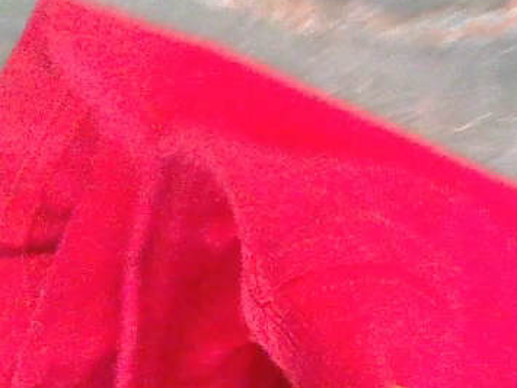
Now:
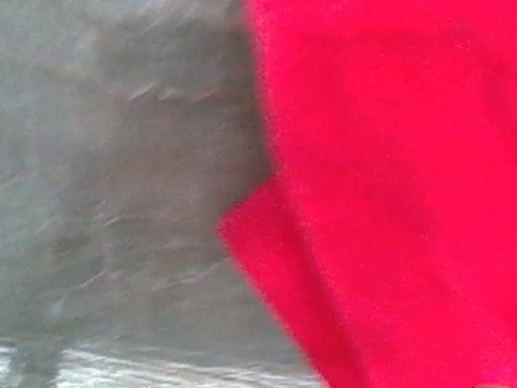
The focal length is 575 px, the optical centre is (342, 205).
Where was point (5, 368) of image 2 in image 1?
out of view
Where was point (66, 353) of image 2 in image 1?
out of view
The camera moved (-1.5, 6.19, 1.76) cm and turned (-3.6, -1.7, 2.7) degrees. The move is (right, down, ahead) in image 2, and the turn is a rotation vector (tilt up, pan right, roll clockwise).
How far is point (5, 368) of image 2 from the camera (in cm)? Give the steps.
In image 1: out of view, so can't triangulate
Estimated depth ≈ 14.8 cm
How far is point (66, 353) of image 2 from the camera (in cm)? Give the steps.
In image 1: out of view, so can't triangulate
Estimated depth ≈ 15.1 cm
